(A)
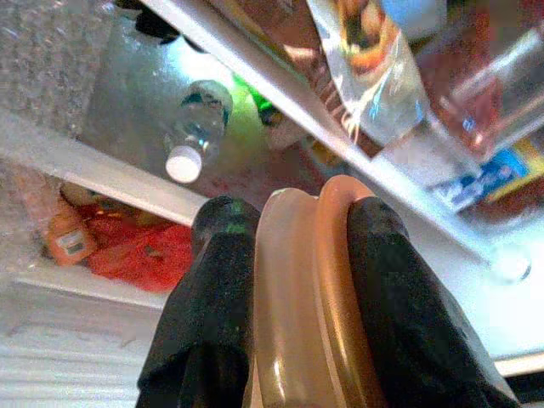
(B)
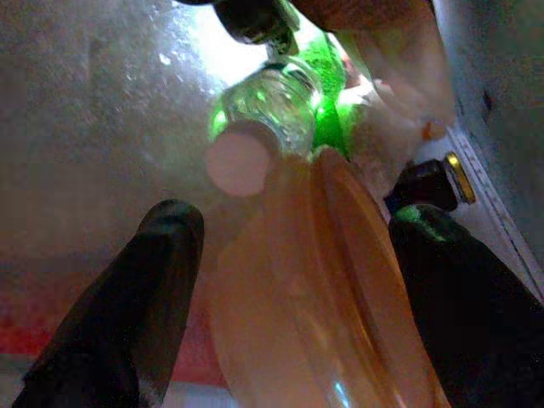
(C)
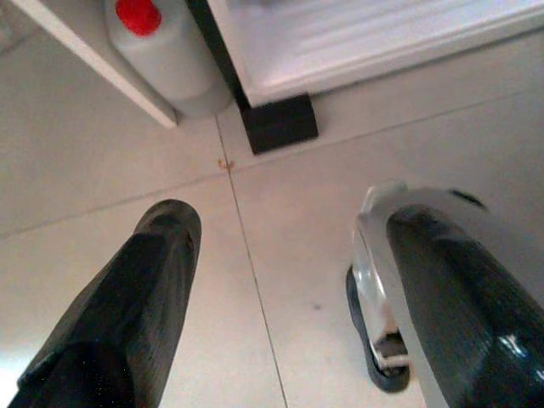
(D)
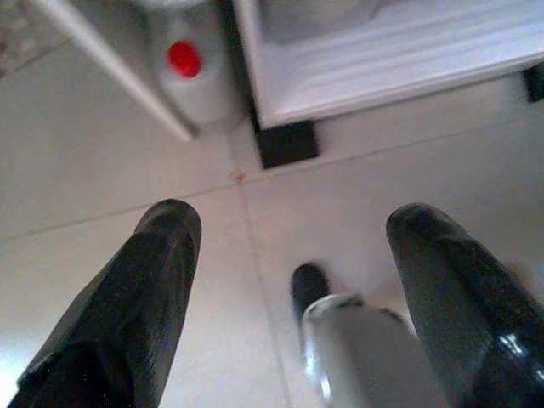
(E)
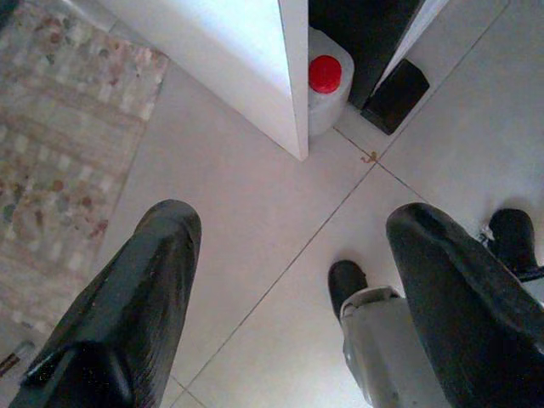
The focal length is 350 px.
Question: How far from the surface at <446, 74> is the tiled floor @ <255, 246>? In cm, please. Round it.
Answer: 46 cm

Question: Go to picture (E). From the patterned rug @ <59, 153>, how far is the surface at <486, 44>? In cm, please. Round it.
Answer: 85 cm

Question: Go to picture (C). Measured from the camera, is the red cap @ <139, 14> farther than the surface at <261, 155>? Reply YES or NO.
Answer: NO

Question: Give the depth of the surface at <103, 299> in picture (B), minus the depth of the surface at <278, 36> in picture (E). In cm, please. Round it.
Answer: -12 cm

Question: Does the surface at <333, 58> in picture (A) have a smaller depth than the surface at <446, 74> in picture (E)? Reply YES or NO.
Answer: YES

